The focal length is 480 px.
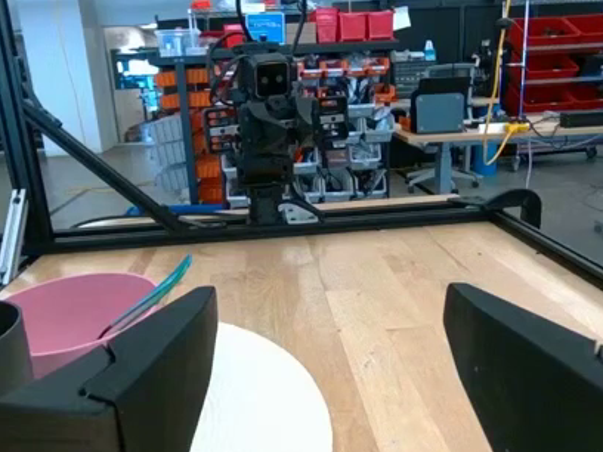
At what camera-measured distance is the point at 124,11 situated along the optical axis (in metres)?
4.844

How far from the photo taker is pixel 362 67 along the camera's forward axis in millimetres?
2238

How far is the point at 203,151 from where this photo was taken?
2716 millimetres

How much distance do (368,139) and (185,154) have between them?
108.0 cm

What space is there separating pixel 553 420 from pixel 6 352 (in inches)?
9.93

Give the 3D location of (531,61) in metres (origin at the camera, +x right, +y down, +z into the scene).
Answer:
(1.820, -1.308, 3.827)

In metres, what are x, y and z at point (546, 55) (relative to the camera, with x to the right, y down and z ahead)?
(1.934, -1.352, 3.820)

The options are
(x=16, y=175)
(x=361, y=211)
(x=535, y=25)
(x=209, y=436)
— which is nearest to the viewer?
(x=209, y=436)

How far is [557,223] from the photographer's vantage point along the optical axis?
324.2 cm

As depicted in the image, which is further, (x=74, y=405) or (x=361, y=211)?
(x=361, y=211)

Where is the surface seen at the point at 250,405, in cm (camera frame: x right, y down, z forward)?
(-4.0, 13.9, 36.8)

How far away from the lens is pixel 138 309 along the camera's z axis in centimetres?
39.7

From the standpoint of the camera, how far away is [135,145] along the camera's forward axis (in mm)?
5136

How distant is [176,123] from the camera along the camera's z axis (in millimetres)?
2701

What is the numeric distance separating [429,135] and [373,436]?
7.139ft

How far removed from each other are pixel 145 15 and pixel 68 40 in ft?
2.802

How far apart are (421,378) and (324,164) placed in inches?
80.06

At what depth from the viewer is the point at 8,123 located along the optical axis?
666 millimetres

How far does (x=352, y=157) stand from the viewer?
92.02 inches

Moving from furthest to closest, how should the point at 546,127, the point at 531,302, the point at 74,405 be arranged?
the point at 546,127
the point at 531,302
the point at 74,405

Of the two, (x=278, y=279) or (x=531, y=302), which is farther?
(x=278, y=279)

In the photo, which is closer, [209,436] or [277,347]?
[209,436]

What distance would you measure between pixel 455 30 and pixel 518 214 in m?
4.399
